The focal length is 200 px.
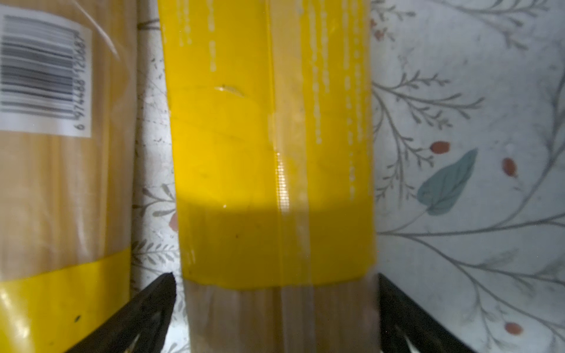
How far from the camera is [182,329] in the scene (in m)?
0.104

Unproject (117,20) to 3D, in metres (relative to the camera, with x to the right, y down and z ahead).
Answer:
(-0.064, -0.059, 0.082)

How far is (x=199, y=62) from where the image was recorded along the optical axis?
6.7 centimetres

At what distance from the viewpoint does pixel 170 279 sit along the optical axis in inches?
3.47

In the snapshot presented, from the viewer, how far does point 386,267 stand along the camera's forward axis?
0.310 feet

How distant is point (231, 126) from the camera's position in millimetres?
66

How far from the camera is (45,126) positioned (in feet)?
0.227

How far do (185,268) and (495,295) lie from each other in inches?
5.49

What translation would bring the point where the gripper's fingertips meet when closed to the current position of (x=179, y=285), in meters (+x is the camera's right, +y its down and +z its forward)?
(-0.047, 0.005, 0.008)

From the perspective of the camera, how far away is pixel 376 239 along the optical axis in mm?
94

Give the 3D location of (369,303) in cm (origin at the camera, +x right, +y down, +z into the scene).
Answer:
(3.7, 4.7, 7.5)

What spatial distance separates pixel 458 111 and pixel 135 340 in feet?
0.498

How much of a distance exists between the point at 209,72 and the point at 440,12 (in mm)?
102

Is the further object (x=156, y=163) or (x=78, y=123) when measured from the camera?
(x=156, y=163)

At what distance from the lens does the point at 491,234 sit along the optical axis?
9.0cm

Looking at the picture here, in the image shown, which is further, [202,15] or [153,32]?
[153,32]

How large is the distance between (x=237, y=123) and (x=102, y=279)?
8.4 cm

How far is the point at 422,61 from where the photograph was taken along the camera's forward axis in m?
0.087

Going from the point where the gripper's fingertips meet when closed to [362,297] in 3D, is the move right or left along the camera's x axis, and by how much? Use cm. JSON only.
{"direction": "right", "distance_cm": 3.4}

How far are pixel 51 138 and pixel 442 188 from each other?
0.522 ft

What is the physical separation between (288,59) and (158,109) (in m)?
0.070

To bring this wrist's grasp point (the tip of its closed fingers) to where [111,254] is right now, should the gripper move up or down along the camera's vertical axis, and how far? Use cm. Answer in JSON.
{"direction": "up", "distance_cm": 1.7}

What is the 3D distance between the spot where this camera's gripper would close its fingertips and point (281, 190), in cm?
5.3

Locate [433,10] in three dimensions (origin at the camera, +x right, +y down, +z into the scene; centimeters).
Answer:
(7.0, -6.6, 8.6)
